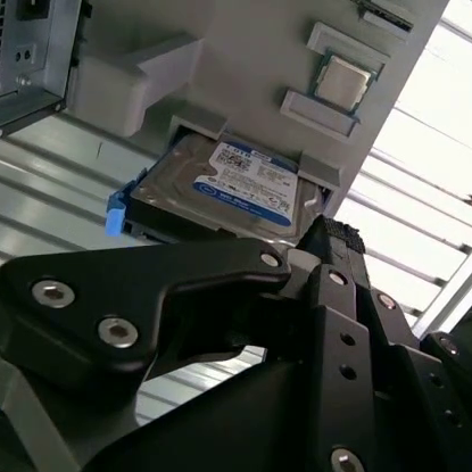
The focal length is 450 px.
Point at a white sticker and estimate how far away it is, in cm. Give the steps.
Position in the image: (255, 182)
Edges: (211, 164), (295, 199)
Size in the image = sqrt((295 - 211)**2 + (199 - 164)**2) = 91 px
Physical size ~ 5.7 cm
Distance from the camera = focal length * physical size / size in the image = 450 * 5.7 / 91 = 28.2 cm
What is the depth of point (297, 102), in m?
0.324
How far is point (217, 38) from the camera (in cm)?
31.1
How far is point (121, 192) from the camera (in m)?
0.223
